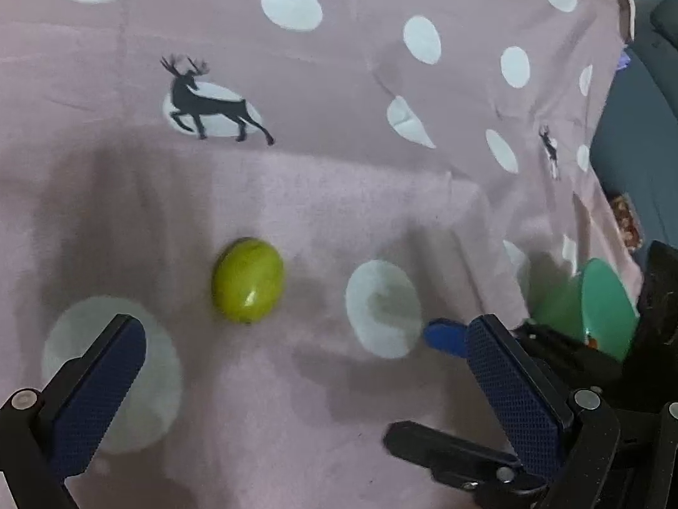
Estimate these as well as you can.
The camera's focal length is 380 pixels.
What gripper opening do I need for the small yellow-green fruit in centimetres? Leave out the unit.

3.8

Range to the small yellow-green fruit in centimetres? Leave out the unit.

18.9

Which one is closer up, the pink spotted cloth near (10, 186) or the printed deer near (187, 104)?

pink spotted cloth

What is the distance between the small yellow-green fruit near (249, 273) and the pink spotted cloth near (10, 186), measured point to point in centimetres? Leave out the unit.

14.0

